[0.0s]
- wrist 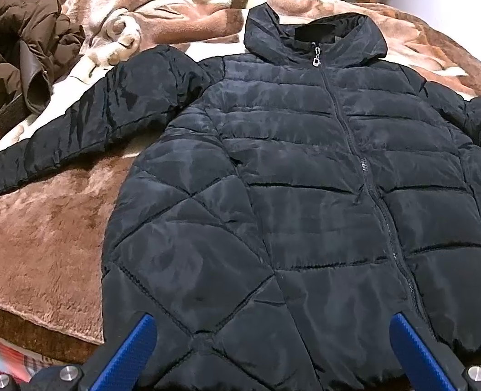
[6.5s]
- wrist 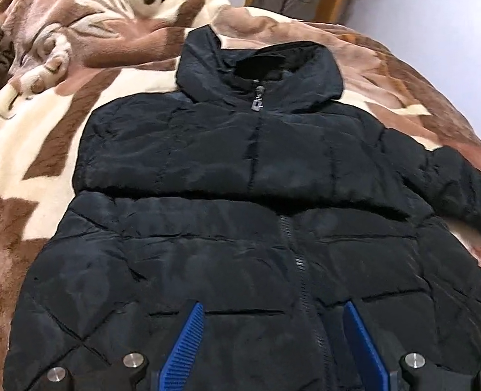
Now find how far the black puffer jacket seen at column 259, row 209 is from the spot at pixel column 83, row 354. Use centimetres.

around 21.1 cm

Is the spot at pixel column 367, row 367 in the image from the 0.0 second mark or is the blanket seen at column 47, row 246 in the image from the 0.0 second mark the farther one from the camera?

the blanket seen at column 47, row 246 in the image from the 0.0 second mark

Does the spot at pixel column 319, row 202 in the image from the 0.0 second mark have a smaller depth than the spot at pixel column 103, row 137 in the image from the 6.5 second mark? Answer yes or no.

yes

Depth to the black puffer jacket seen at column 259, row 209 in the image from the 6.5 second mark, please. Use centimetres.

around 28.8 cm

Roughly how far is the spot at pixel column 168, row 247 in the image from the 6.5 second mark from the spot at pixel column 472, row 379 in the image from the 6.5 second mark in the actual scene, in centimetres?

around 22.8 cm

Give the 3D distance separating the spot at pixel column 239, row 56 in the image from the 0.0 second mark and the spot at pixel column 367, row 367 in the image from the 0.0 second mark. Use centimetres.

around 50.7 cm

